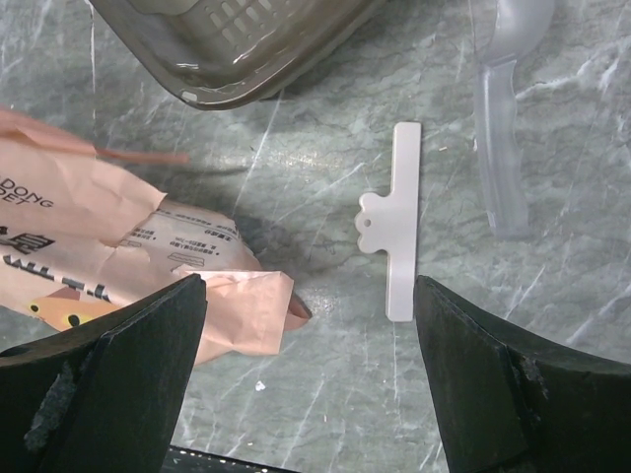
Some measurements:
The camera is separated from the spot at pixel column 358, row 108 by 30 cm.
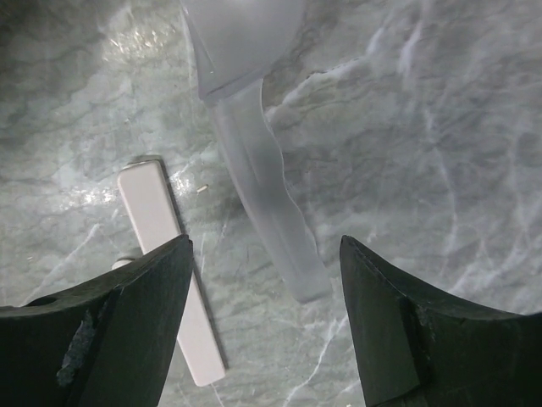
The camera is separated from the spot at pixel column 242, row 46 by 14 cm.
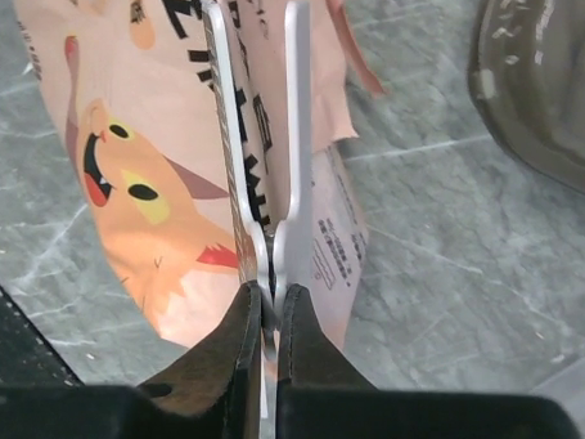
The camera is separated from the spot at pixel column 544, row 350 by 33 cm.
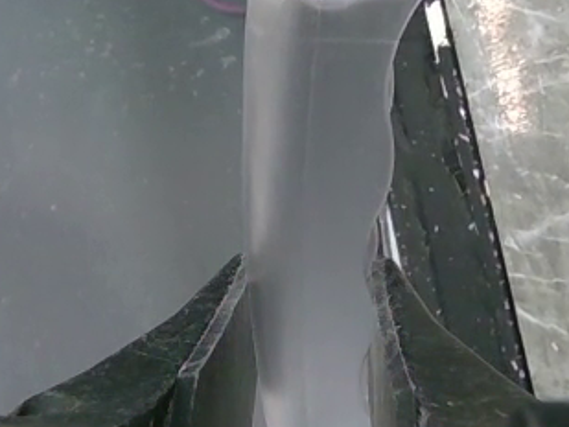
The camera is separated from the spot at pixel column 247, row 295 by 13 cm.
